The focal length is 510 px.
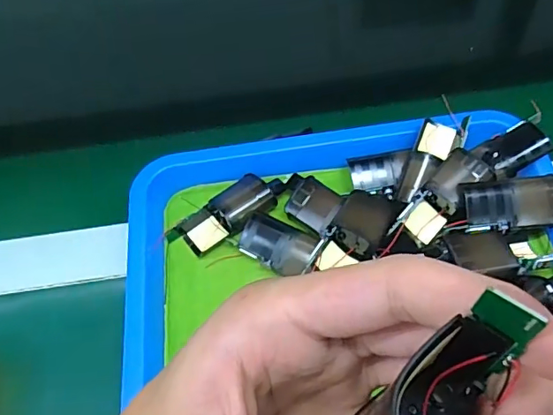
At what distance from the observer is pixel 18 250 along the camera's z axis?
0.437 metres

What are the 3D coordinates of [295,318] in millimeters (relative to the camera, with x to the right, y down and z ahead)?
(5, 29, 133)

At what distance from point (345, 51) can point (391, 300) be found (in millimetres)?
894

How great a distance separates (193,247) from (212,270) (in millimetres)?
25

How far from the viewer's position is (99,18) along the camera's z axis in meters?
0.907

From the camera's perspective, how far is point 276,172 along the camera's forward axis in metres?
0.437

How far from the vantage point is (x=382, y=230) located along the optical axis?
367 mm

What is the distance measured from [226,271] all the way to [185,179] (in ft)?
0.281

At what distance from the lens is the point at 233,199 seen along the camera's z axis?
40.2cm

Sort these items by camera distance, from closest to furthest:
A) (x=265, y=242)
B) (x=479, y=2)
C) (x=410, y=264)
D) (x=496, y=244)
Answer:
(x=410, y=264) < (x=496, y=244) < (x=265, y=242) < (x=479, y=2)

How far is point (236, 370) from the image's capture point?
13.8 centimetres

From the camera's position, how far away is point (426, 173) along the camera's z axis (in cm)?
38.3

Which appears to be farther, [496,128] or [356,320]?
[496,128]

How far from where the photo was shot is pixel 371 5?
93.0 cm

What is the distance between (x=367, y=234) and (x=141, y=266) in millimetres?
163

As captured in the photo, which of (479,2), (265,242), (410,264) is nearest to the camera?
(410,264)

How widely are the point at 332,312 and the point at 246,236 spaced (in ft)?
0.852

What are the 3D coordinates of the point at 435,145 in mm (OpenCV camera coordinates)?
(127, -49, 400)

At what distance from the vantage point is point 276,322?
0.135m

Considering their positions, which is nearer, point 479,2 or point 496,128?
point 496,128

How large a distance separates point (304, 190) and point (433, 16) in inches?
27.70

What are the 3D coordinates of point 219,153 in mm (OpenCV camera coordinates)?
(-48, -46, 430)

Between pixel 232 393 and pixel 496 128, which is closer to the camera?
pixel 232 393
